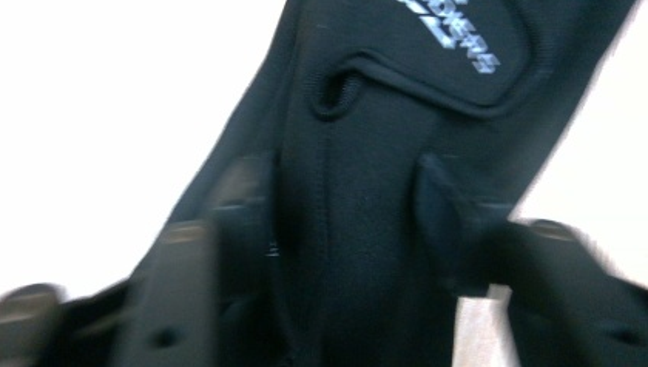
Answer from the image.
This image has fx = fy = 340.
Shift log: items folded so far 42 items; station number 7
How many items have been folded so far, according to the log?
42 items

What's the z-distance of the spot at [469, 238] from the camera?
7.1 cm

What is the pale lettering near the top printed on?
The lettering is on the black fabric item.

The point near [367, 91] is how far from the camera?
9.3 cm

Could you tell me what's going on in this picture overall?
A black fabric item with raised trim and pale printed lettering fills the middle of the view against a very bright, whitish background. Blurry dark gripper parts reach in from the lower left and lower right.

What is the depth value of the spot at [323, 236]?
9.4 cm

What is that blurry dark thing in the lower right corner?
It's part of the gripper, out of focus because it's close to the camera.

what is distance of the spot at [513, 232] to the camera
6.9 cm

